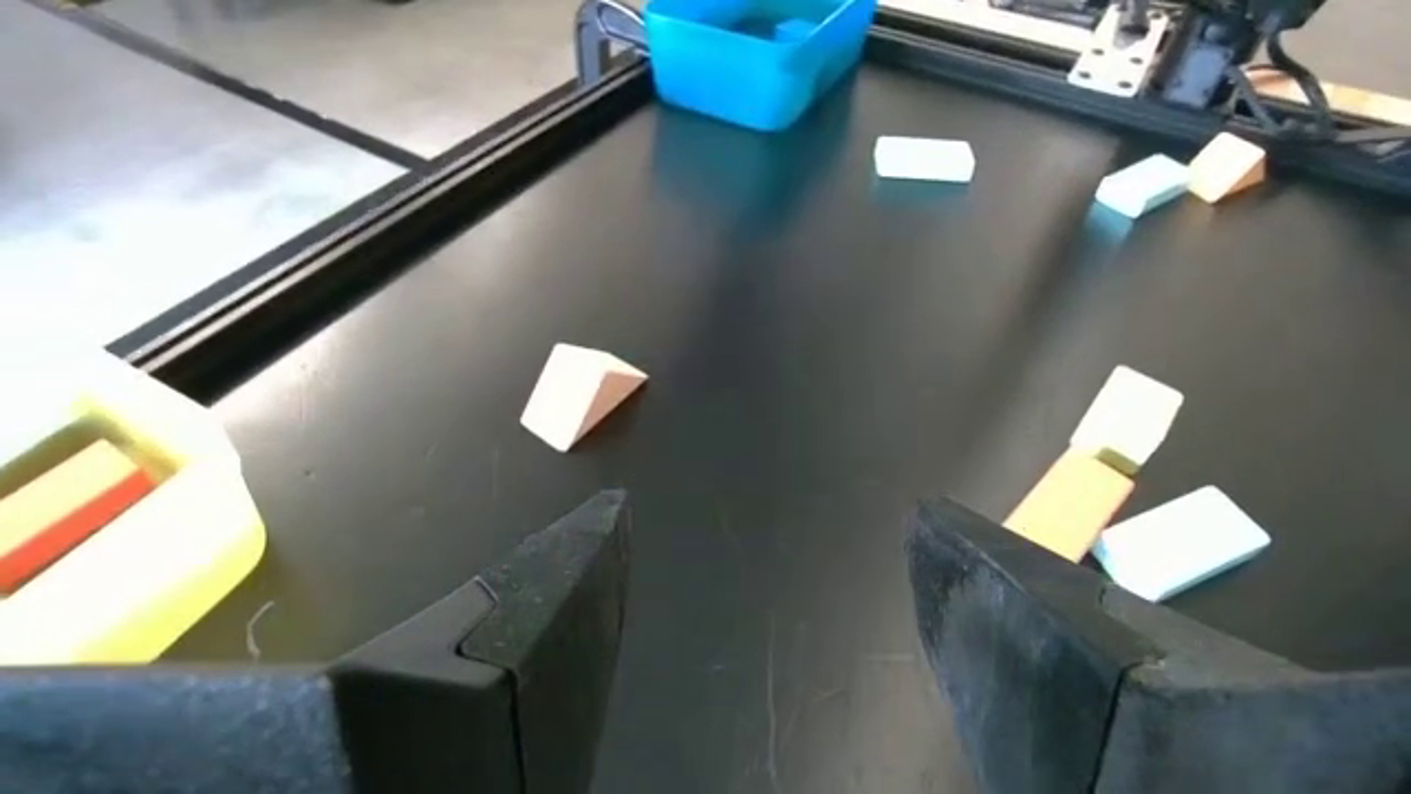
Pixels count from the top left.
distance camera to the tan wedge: 318 millimetres
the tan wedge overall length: 49 millimetres
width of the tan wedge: 35 millimetres
